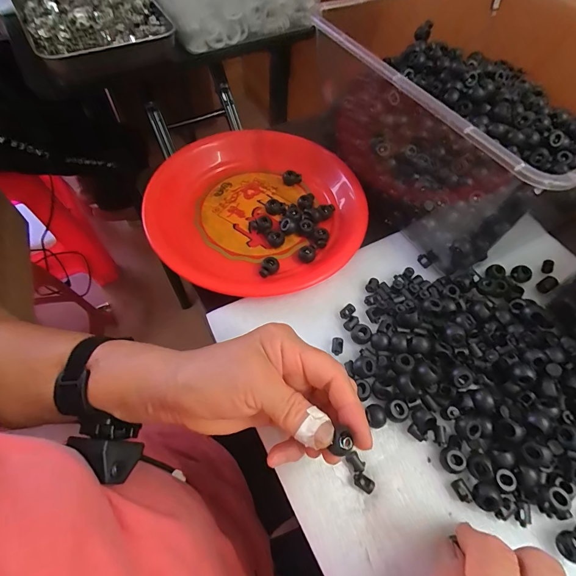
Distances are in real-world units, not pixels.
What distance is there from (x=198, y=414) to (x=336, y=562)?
134 millimetres

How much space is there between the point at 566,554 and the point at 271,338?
23.9 centimetres

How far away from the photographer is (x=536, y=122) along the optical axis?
1.110 feet

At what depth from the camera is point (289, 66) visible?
2.369ft

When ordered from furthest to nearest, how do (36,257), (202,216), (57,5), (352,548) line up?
(36,257), (57,5), (202,216), (352,548)

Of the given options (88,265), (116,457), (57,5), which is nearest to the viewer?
(116,457)

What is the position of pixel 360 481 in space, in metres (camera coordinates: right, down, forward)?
(0.052, 0.140, 0.245)

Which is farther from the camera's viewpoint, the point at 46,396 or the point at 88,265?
the point at 88,265

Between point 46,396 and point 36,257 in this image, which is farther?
point 36,257

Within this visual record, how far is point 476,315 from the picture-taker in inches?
11.90

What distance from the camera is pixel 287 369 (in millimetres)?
223

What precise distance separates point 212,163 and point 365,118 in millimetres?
180

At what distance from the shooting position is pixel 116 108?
29.71 inches

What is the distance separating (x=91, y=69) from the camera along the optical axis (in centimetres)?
48.7

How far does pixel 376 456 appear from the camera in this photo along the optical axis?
0.257 meters

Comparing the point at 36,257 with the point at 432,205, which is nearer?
the point at 432,205

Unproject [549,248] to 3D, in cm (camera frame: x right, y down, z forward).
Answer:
(28.4, -4.3, 36.9)

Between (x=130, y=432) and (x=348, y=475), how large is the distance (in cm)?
17.4

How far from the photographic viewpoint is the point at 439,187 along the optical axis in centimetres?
32.8

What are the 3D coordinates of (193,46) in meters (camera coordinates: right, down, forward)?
(-0.149, -0.378, 0.534)

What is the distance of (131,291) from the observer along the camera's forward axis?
114.6 cm

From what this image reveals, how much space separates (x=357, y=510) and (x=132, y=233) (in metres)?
1.097

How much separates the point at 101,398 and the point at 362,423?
0.188 m
